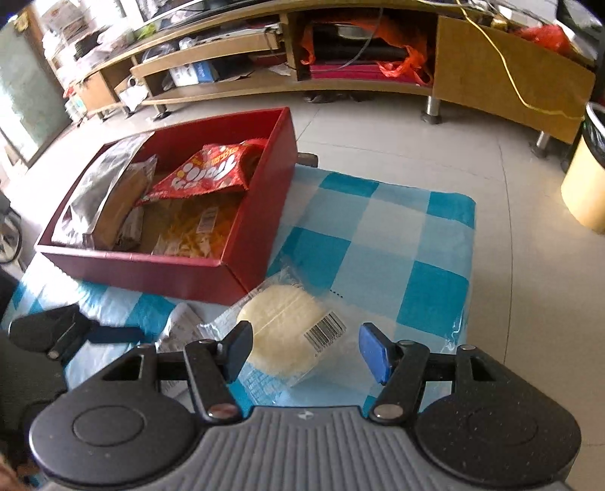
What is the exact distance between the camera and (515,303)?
42.4 cm

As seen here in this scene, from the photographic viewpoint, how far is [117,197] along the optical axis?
247mm

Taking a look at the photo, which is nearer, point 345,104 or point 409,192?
point 409,192

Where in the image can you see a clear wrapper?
(284, 325)

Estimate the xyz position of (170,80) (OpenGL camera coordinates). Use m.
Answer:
(-0.559, 0.760, -0.898)

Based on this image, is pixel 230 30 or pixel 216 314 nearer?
pixel 216 314

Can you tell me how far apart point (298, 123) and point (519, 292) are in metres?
0.743

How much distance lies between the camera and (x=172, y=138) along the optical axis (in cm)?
28.6

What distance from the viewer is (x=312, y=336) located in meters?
0.161

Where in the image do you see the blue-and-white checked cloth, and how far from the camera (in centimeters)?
(416, 242), 22.5 centimeters

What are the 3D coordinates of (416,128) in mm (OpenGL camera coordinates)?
(320, 388, -704)

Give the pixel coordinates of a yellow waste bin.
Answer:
(584, 181)

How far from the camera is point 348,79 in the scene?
2.154 ft

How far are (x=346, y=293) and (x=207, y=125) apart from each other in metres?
0.229

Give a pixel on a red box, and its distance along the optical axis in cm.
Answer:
(151, 270), 18.3 cm

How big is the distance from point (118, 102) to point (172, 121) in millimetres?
471

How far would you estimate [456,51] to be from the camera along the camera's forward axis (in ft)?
1.428

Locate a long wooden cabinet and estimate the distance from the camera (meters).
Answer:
(378,87), 0.640 meters

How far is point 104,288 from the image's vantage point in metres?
0.249

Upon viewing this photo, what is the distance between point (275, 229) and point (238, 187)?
7.2cm

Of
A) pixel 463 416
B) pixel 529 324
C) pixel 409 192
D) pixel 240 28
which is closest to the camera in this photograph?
pixel 463 416

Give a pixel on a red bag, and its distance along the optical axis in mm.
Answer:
[212, 172], 208 mm

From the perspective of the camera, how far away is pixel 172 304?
22.7cm
